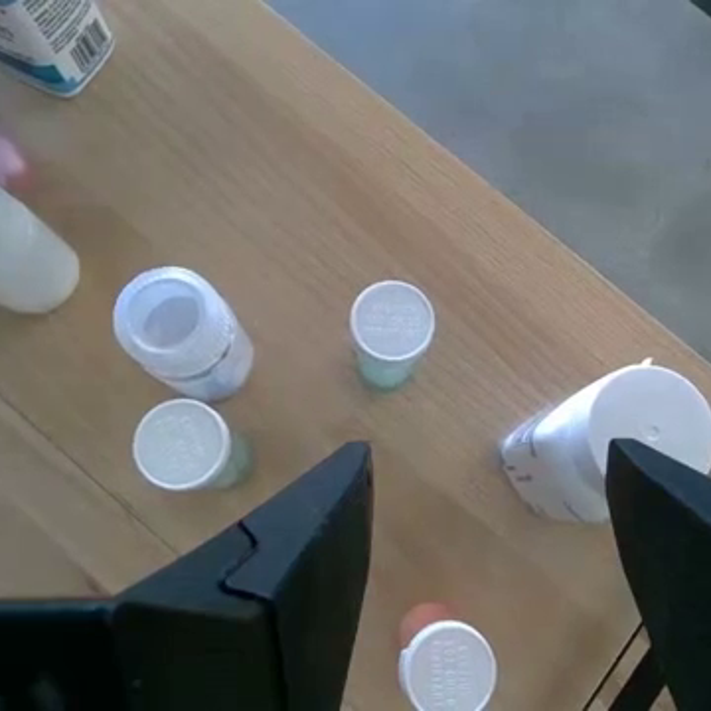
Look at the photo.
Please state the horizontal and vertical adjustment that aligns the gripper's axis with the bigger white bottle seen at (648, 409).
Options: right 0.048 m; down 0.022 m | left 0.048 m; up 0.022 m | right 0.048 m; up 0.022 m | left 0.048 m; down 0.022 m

right 0.048 m; down 0.022 m

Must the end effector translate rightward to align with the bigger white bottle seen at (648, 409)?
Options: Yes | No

Yes

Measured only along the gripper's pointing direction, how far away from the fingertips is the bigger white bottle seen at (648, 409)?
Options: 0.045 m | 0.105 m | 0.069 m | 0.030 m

0.069 m

